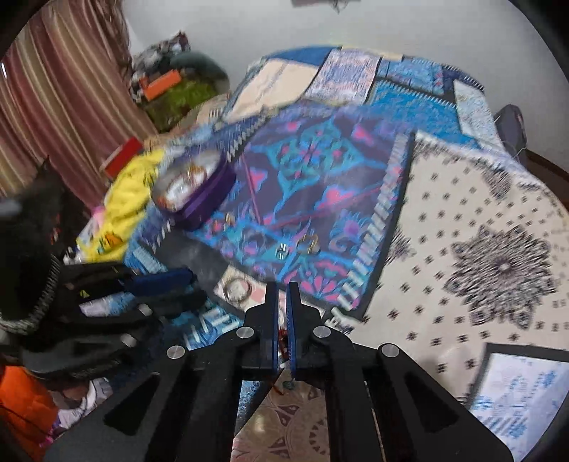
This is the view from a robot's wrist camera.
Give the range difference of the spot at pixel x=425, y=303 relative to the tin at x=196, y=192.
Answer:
approx. -2.7 inches
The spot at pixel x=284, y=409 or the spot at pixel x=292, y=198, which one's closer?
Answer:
the spot at pixel x=284, y=409
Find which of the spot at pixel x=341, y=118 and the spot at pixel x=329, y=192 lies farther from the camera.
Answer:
the spot at pixel x=341, y=118
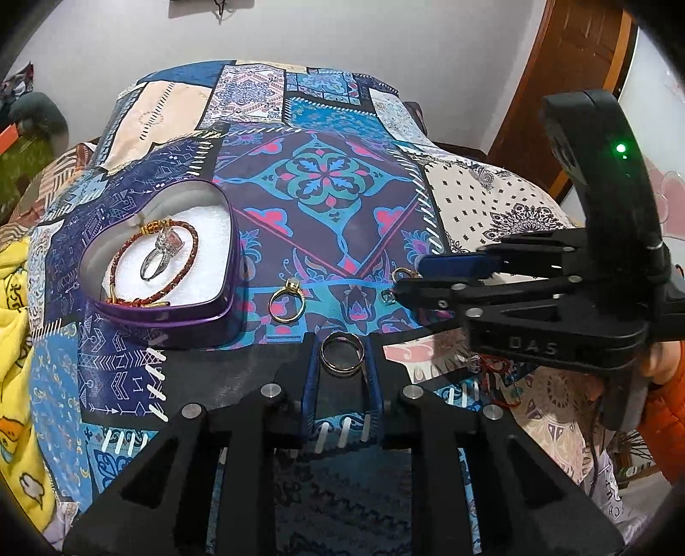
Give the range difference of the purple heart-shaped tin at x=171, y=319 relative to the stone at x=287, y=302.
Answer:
approx. -1.9 inches
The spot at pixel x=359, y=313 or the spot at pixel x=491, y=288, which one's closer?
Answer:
the spot at pixel x=491, y=288
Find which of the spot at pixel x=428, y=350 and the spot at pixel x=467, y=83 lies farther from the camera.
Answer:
the spot at pixel x=467, y=83
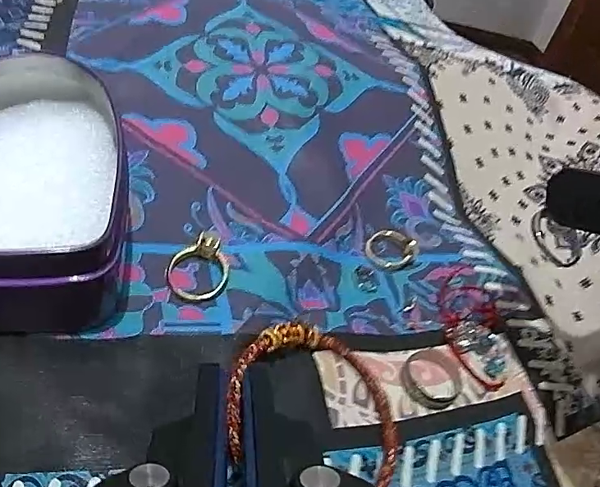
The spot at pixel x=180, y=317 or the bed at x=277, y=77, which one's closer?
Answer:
the spot at pixel x=180, y=317
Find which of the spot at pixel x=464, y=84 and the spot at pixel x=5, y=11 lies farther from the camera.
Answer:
the spot at pixel x=464, y=84
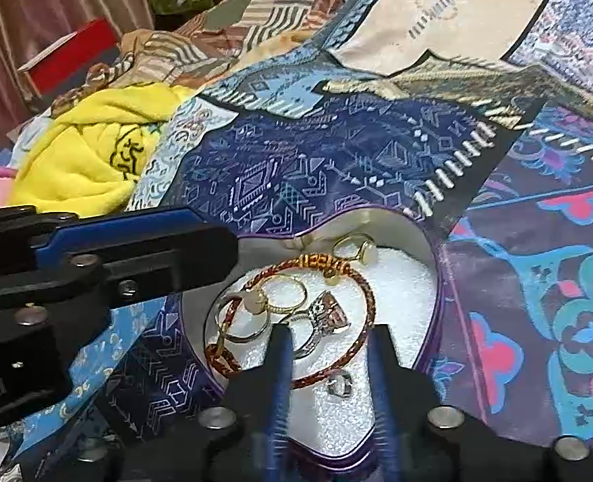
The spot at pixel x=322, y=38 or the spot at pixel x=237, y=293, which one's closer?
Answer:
the spot at pixel x=237, y=293
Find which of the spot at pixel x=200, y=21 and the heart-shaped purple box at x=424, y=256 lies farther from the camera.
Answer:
the spot at pixel x=200, y=21
